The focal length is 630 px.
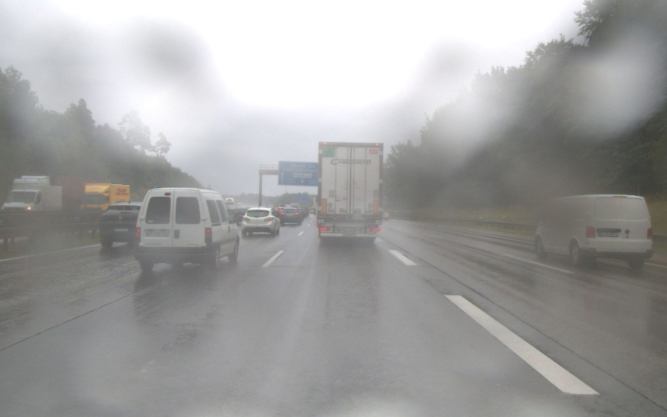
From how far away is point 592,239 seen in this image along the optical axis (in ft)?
53.0

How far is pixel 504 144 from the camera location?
6556 cm

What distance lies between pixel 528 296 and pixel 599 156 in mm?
49931

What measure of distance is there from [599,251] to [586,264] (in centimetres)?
78

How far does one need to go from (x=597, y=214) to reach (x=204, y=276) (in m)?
10.0

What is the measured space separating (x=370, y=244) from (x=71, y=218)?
39.0 feet

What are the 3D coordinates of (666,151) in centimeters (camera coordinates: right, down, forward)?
(2040, -333, 3791)

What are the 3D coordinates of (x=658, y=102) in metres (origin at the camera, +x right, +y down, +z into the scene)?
(23.63, -7.35, 44.94)

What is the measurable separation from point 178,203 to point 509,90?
6817 centimetres

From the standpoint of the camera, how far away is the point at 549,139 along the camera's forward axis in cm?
6788

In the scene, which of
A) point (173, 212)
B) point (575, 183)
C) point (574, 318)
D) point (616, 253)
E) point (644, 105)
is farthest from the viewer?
point (575, 183)

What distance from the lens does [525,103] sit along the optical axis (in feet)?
208

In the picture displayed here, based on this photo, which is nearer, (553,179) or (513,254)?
(513,254)

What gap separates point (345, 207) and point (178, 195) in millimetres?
11660

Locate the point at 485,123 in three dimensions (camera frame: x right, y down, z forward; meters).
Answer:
(18.95, -10.02, 77.59)

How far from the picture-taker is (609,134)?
51.8 meters

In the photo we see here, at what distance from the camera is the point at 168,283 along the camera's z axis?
13989 mm

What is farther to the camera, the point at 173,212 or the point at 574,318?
the point at 173,212

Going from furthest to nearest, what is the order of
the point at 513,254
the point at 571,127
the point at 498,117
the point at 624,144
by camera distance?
1. the point at 498,117
2. the point at 571,127
3. the point at 624,144
4. the point at 513,254

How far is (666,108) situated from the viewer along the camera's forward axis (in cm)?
3752

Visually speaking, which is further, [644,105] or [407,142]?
[644,105]

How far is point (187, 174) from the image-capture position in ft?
46.4

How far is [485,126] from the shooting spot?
259 feet
